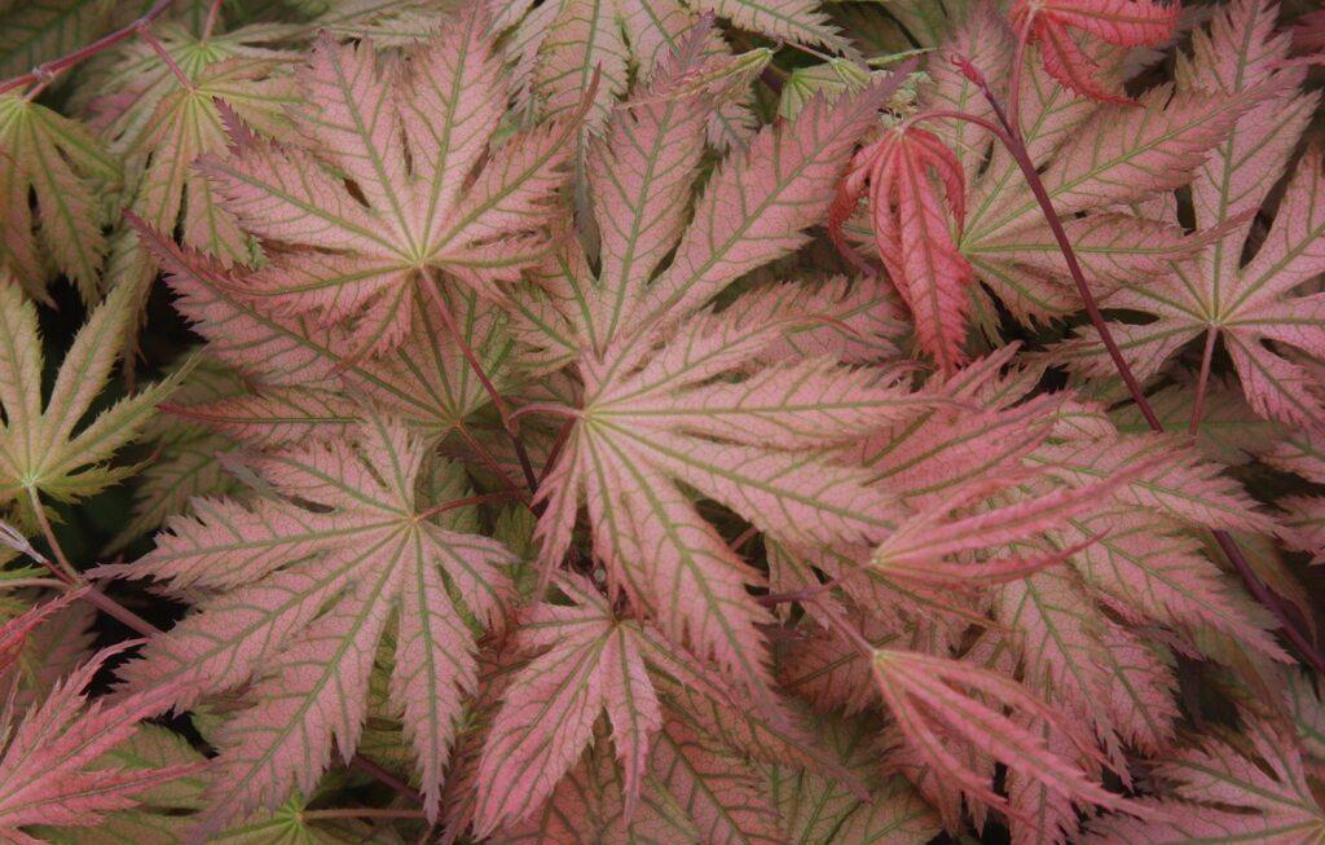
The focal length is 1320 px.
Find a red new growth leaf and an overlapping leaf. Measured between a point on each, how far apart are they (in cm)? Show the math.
Red new growth leaf: at (914, 230), depth ≈ 26.6 cm
Overlapping leaf: at (326, 612), depth ≈ 27.5 cm
Gap in the image plane ≈ 14.4 cm
Depth gap = 27.5 - 26.6 = 0.9 cm
Total distance = sqrt(gap in the image plane^2 + depth gap^2) = sqrt(14.4^2 + 0.9^2) = 14.4 cm
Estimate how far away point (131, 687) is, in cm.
26.2
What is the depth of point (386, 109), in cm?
27.7
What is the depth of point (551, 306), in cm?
28.3
